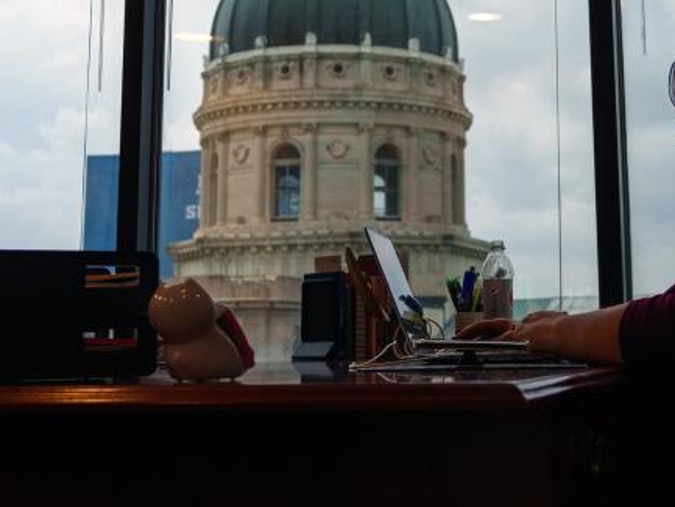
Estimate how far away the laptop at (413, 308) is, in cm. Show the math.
Opposite edges: (365, 228), (526, 352)
Real size ≈ 40.0 cm
Size in pixels = sqrt((526 - 365)^2 + (352 - 228)^2) = 203 px
Focal length ≈ 1260 px
Distance = focal length * real size / size in pixels = 1260 * 40.0 / 203 = 248.3 cm
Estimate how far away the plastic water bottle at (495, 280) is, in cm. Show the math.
Opposite edges: (497, 241), (497, 319)
Real size ≈ 16.3 cm
Size in pixels = 319 - 241 = 78 px
Distance = focal length * real size / size in pixels = 1260 * 16.3 / 78 = 263.3 cm
